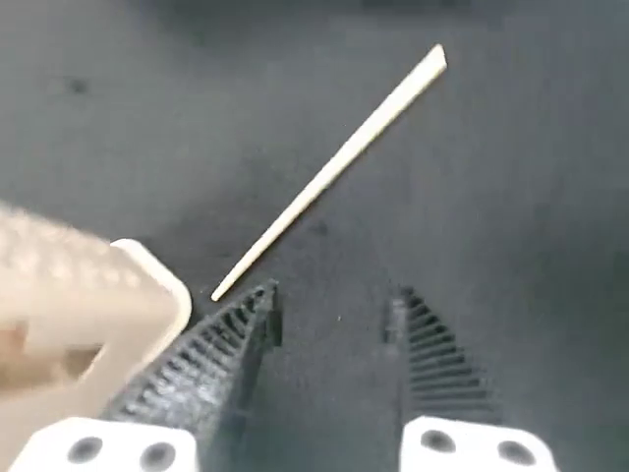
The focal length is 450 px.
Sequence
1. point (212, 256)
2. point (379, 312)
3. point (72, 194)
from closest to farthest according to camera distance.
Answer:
point (379, 312)
point (212, 256)
point (72, 194)

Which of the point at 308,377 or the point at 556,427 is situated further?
the point at 308,377

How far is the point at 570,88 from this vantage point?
235 millimetres

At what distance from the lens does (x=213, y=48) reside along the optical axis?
0.322 m

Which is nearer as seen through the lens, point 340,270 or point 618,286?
point 618,286

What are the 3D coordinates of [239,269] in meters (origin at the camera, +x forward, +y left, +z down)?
(0.264, 0.042, 0.024)

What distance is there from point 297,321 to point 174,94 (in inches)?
7.48

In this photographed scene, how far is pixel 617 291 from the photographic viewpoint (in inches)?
7.80

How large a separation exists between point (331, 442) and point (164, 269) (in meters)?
0.141

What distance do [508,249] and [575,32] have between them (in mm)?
130

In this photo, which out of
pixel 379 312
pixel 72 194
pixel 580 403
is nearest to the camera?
pixel 580 403

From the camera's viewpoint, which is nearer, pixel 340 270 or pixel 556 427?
pixel 556 427

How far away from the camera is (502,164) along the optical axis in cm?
23.3

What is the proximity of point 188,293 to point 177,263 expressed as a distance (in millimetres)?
22

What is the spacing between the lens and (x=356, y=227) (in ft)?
0.811

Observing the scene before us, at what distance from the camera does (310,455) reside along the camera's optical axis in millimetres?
222

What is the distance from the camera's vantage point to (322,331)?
23.6cm

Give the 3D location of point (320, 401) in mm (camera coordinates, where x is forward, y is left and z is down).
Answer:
(226, -6, 87)

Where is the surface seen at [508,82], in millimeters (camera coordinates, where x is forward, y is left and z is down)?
(247, -110, -81)

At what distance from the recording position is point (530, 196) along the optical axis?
8.79 inches

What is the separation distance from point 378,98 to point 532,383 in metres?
0.173

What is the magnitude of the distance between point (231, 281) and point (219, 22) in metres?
0.195

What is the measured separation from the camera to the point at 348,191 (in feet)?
0.840
